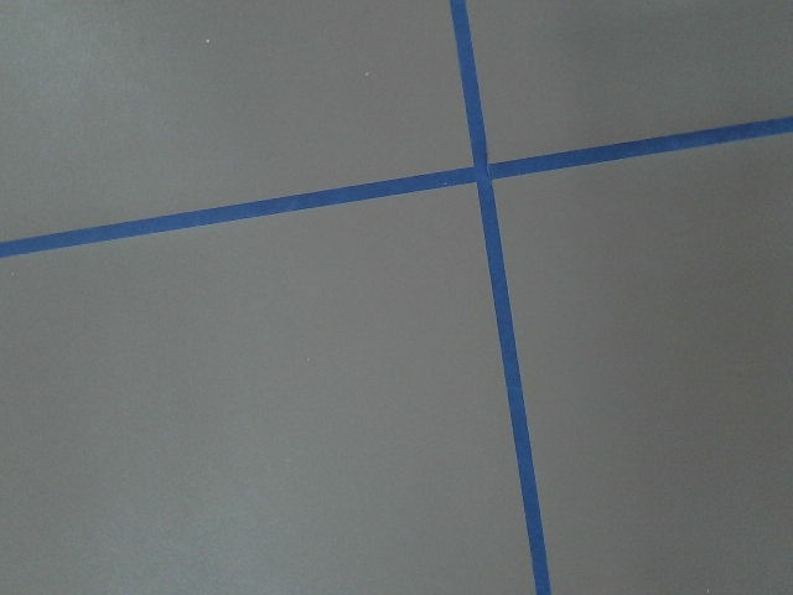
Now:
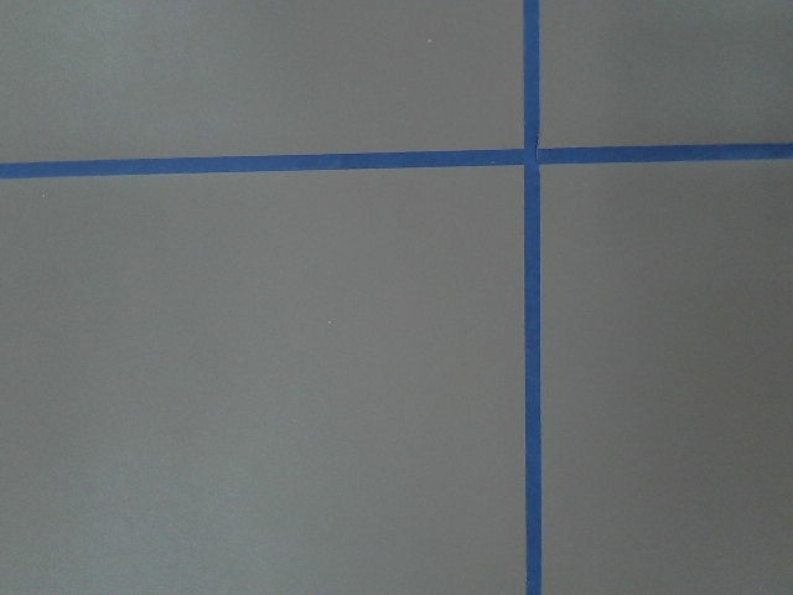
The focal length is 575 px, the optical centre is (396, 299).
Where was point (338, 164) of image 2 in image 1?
[296, 205]
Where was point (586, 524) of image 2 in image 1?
[585, 524]
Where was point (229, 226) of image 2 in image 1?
[198, 279]
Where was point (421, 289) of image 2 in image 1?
[393, 316]
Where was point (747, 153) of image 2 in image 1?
[693, 141]
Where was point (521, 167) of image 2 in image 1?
[474, 185]
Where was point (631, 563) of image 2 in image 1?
[634, 555]
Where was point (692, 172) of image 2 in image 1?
[641, 167]
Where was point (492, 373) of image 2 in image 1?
[473, 389]
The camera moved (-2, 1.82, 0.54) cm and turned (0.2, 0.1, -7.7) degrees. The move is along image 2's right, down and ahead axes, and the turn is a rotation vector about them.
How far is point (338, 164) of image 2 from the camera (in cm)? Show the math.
Same point in image 1: (296, 205)
Lens distortion: small
Without the rotation = (296, 205) rotated by (-0.2, -0.1, 7.7) degrees = (308, 194)
Disparity in x = 308 - 338 = -30 px
Pixels from centre = 308 - 396 = -88 px
Depth = (focal length * move right - pixels from centre * move ahead) / disparity = (575 * (-2) - (-88) * 0.54) / (-30) = (-1150 - (-47.52)) / (-30) = -1102.48 / (-30) = 36.7 cm
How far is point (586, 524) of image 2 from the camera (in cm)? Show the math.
Same point in image 1: (585, 524)
Lens distortion: small
Without the rotation = (585, 524) rotated by (-0.2, -0.1, 7.7) degrees = (552, 549)
Disparity in x = 552 - 586 = -34 px
Pixels from centre = 552 - 396 = 156 px
Depth = (focal length * move right - pixels from centre * move ahead) / disparity = (575 * (-2) - 156 * 0.54) / (-34) = (-1150 - 84.24) / (-34) = -1234.24 / (-34) = 36.3 cm
